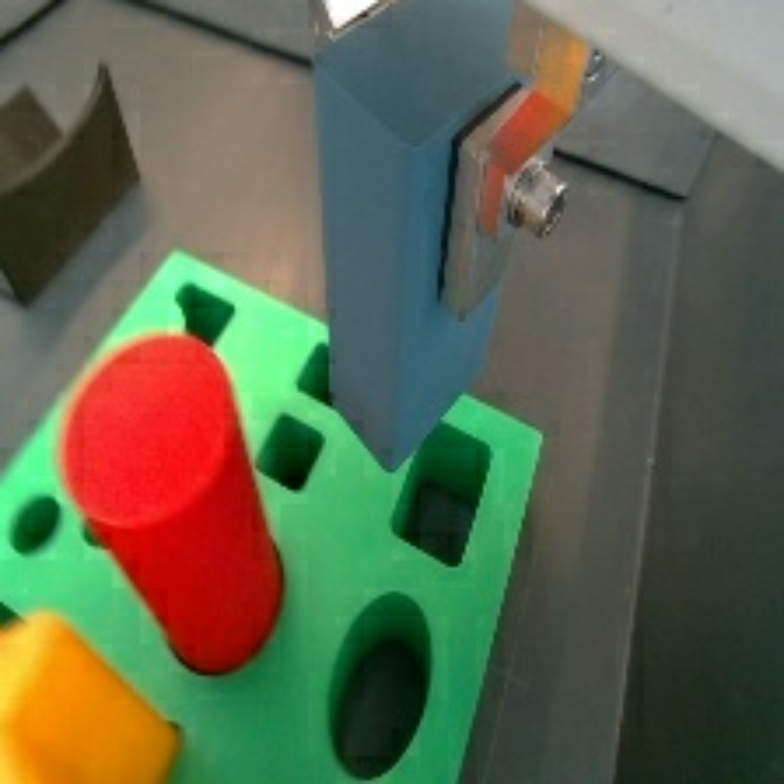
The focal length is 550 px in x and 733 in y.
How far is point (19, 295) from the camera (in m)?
0.369
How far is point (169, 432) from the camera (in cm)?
15.6
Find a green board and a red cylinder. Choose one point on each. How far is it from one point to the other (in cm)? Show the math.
Green board: at (372, 565), depth ~ 24.1 cm
Red cylinder: at (155, 463), depth ~ 15.1 cm
Offset in the image plane ~ 7.6 cm
Depth offset = 24.1 - 15.1 = 9.0 cm
Distance = sqrt(offset in the image plane**2 + depth offset**2) = sqrt(7.6**2 + 9.0**2) = 11.8 cm
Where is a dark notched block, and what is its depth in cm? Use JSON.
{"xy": [22, 194], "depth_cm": 35.2}
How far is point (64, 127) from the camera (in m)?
0.477
